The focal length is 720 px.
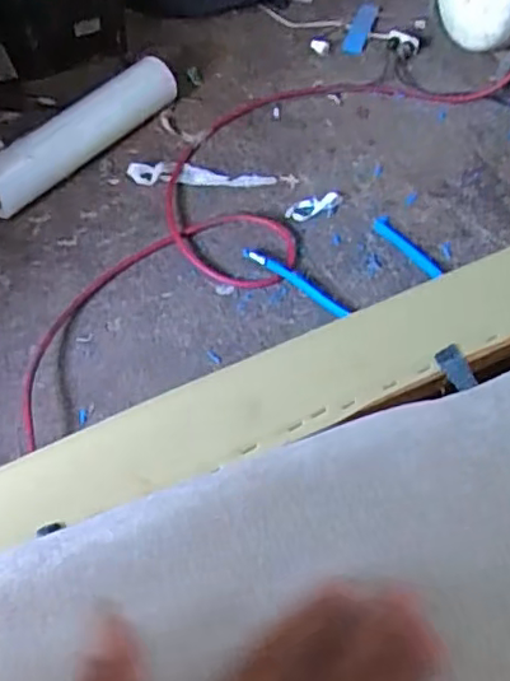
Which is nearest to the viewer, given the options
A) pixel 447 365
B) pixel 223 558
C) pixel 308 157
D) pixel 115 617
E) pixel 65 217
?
pixel 115 617

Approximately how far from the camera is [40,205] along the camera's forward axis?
4.898 feet

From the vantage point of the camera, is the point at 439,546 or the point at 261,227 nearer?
the point at 439,546

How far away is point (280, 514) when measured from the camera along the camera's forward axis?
343mm

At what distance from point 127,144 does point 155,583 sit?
1.373 meters

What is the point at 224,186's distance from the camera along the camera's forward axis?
4.956 feet

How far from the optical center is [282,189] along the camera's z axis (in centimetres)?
150.8

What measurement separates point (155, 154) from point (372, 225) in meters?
0.495

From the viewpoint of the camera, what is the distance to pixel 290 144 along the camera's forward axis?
5.242ft

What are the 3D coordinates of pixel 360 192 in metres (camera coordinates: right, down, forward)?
(0.216, -0.302, 1.492)

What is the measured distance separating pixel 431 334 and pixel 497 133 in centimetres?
129.4

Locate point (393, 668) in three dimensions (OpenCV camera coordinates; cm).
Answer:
(5.8, 13.7, 29.8)

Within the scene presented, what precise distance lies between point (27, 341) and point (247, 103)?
759 mm

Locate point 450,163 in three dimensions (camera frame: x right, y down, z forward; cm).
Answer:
(42.9, -38.7, 159.8)

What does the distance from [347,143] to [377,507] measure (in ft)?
4.483

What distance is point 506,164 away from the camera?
159.6 centimetres

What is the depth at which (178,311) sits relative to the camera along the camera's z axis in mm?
1338

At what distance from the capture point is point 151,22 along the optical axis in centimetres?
183.7

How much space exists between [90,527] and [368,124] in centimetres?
145.0

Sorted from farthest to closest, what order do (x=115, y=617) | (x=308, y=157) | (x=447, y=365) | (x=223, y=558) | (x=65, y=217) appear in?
1. (x=308, y=157)
2. (x=65, y=217)
3. (x=447, y=365)
4. (x=223, y=558)
5. (x=115, y=617)

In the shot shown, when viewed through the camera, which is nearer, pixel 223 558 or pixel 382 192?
pixel 223 558

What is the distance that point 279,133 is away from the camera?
1601mm
